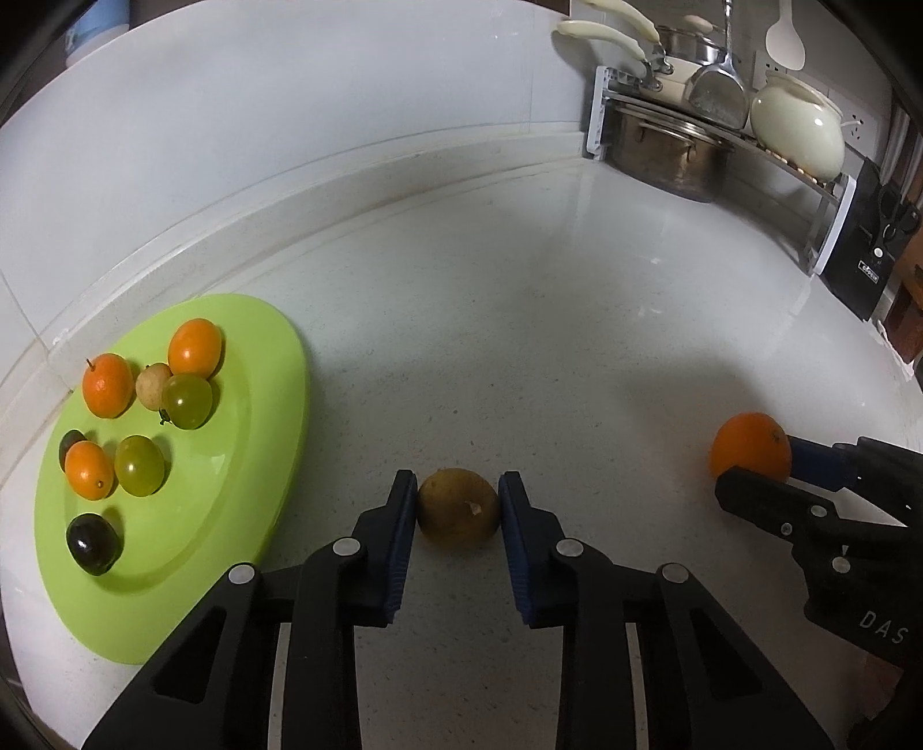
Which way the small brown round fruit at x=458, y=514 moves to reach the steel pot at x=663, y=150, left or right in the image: right.
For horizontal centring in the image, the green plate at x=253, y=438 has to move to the right.
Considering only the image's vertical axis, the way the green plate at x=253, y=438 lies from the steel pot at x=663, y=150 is down.
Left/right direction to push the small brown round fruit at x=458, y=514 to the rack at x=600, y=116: right.
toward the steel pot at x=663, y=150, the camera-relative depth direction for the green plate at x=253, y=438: farther
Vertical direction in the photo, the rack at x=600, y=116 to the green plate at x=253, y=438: down.
